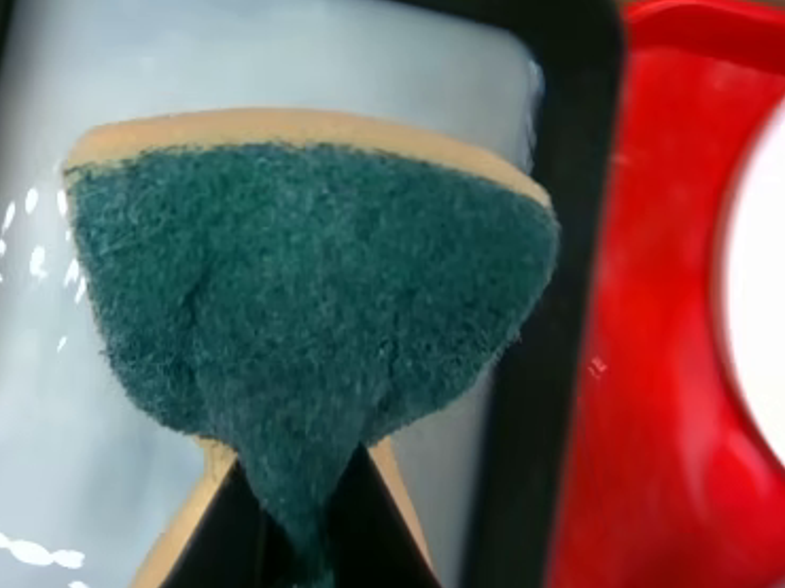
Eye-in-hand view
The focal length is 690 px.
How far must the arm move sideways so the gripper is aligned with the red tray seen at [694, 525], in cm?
Right: 13.6cm
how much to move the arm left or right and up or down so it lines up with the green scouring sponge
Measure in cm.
Right: 0.2cm, then up: 3.9cm
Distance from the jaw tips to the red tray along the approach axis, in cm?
9.9cm
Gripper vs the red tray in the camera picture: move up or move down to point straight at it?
Down
